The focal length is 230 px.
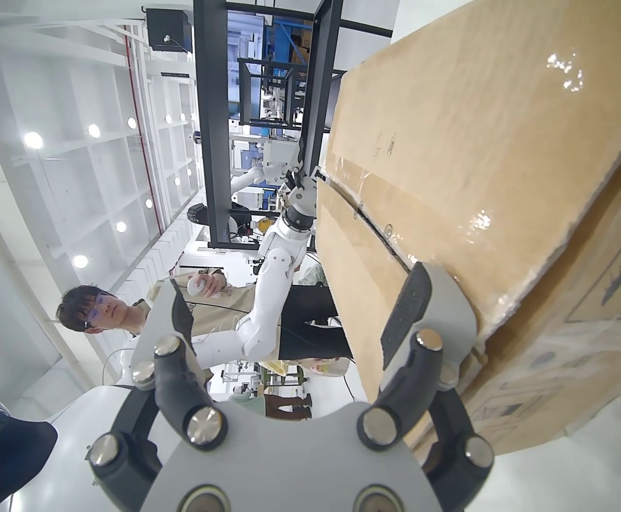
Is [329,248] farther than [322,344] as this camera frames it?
No

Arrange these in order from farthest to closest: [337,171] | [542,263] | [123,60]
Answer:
[123,60] → [337,171] → [542,263]

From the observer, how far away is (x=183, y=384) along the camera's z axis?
66 millimetres

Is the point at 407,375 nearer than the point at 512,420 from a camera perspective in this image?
Yes

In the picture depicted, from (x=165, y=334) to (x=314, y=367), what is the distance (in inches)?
51.21

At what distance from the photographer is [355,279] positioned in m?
0.20

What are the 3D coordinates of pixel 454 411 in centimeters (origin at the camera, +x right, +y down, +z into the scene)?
(4.5, 4.9, 7.1)

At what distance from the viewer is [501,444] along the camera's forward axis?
0.14 meters

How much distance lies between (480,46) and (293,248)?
0.45 meters

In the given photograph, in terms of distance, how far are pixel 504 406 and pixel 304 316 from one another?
2.616 ft

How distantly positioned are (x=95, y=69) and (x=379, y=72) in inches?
208.51

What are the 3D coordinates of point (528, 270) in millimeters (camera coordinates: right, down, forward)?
(64, 5, 67)

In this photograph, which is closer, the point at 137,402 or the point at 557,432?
the point at 137,402

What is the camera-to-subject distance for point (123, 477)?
5.1 centimetres

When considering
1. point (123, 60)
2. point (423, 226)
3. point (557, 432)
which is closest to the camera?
point (423, 226)

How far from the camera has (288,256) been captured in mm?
525

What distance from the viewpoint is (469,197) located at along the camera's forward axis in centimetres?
8.9

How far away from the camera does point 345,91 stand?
0.25 meters

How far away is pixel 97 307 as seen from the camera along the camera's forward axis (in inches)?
31.68

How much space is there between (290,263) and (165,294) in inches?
17.20

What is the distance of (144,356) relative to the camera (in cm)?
7.7

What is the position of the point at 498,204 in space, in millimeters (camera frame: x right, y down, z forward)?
(64, -17, 77)
